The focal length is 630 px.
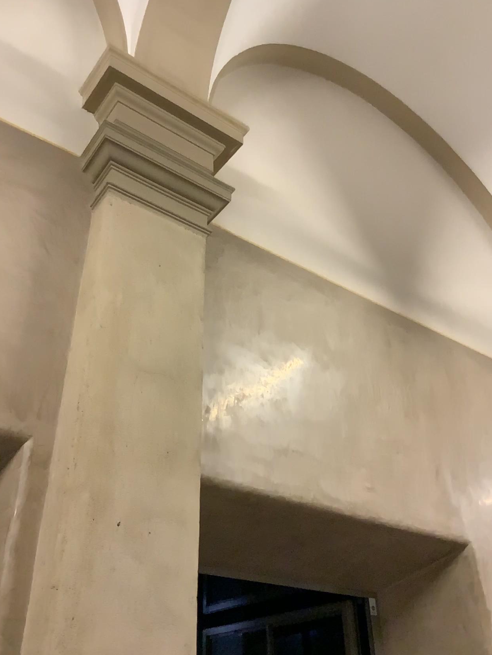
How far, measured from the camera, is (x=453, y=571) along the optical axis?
141 inches

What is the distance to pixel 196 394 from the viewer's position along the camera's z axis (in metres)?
2.65

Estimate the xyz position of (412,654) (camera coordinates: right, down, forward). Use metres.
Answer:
(0.91, 1.79, 3.50)

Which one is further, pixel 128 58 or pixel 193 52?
pixel 193 52

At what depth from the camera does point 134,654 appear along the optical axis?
1.98 meters

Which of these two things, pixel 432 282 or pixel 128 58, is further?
pixel 432 282

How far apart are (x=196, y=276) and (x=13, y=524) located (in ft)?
4.50

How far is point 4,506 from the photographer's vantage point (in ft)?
7.11

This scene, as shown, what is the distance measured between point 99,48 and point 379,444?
279 cm

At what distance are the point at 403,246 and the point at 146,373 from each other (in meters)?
2.90

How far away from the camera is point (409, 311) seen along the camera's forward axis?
4.37 metres

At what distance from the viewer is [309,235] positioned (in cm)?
406

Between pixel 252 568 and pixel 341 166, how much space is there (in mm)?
2972

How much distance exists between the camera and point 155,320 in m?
2.68

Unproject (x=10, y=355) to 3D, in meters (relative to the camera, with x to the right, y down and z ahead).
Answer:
(-0.89, 0.11, 2.37)

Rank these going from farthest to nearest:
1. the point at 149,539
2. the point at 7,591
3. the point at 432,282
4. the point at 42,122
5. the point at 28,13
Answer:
the point at 432,282
the point at 28,13
the point at 42,122
the point at 149,539
the point at 7,591

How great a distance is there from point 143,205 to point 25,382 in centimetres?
103

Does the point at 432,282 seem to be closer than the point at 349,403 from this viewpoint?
No

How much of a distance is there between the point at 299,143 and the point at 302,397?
2.13 m

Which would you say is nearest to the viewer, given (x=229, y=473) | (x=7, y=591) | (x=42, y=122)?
(x=7, y=591)

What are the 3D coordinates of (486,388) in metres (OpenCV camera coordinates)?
(1.71, 0.43, 4.52)

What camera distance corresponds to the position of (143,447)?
7.70 feet

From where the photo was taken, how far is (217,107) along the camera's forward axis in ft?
13.8
